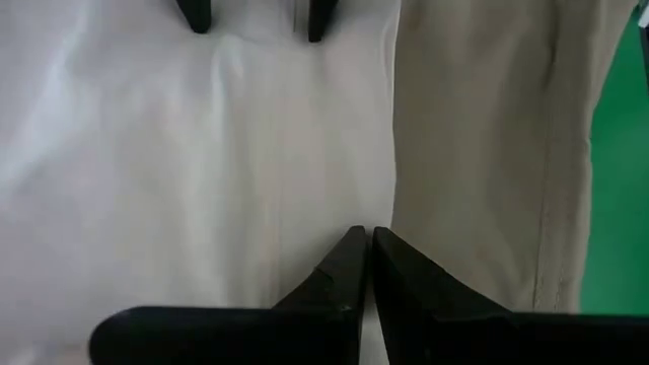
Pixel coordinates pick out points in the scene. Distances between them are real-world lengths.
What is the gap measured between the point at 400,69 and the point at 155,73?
3.36 inches

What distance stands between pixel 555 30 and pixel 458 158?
0.06 m

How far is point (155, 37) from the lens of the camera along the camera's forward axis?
0.11 meters

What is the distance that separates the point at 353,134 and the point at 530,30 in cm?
8.1

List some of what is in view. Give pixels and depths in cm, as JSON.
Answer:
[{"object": "small white cloth", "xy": [153, 152], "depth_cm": 10.3}]

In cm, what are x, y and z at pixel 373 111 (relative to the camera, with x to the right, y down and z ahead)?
(1.6, -2.6, 11.6)

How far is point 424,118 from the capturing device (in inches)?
4.78

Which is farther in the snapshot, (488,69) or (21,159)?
(488,69)

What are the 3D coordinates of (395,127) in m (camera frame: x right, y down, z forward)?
(0.025, -0.021, 0.120)

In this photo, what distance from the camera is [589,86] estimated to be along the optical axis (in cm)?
11.6

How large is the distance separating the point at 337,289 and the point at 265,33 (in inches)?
3.67

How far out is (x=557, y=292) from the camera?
0.11 meters

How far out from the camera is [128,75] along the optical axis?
0.10 m

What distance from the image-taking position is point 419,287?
0.215ft

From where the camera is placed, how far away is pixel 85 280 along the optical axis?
3.77 inches

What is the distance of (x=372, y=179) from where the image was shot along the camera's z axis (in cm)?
11.3
